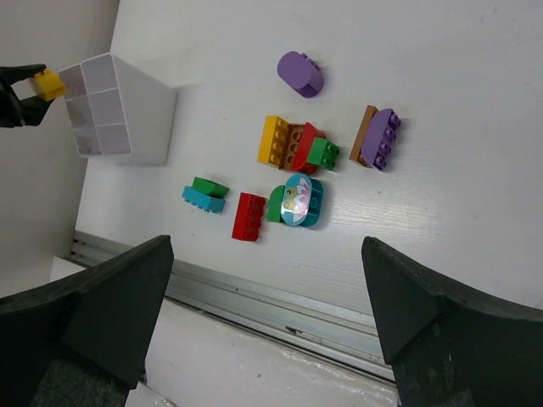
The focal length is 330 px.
[request] Where, left or right, would the orange-brown lego near (355, 156) be in a left-right mirrored copy of the picture?
[reply] Left.
[request] Taking the gripper as zero, is the purple brick near (385, 122)'s sideways error toward the camera's left or right?
[reply] Right.
[request] If a crop mistakenly cut the orange-brown lego near (355, 156) out of the photo, which half was kept, left or right?
[reply] Left.
